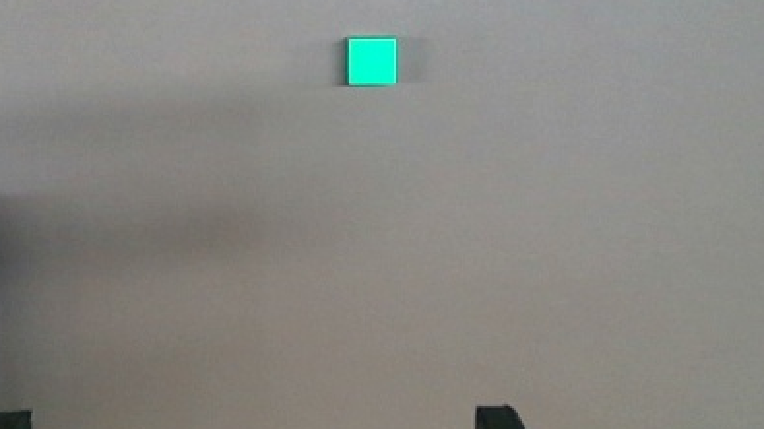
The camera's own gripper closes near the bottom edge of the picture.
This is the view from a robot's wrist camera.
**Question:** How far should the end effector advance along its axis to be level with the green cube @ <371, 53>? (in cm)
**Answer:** approximately 41.0 centimeters

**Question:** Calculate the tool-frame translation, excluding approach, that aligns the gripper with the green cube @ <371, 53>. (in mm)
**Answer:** 64 millimeters to the right, 84 millimeters up

